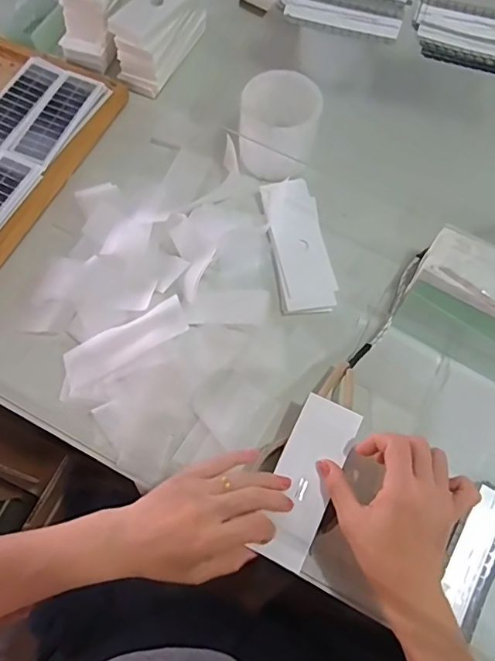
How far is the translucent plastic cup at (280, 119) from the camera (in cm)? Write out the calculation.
Endpoints: (279, 70), (279, 181)
True size ≈ 12.8 cm
Size in the image = 181 − 70 = 111 px
Focal length ≈ 510 px
Distance = focal length × true size / size in the image = 510 × 12.8 / 111 = 58.8 cm
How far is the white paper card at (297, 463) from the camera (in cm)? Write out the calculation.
Endpoints: (335, 403), (271, 560)
True size ≈ 14.9 cm
Size in the image = √((335 − 271)² + (560 − 403)²) = 170 px
Distance = focal length × true size / size in the image = 510 × 14.9 / 170 = 44.7 cm
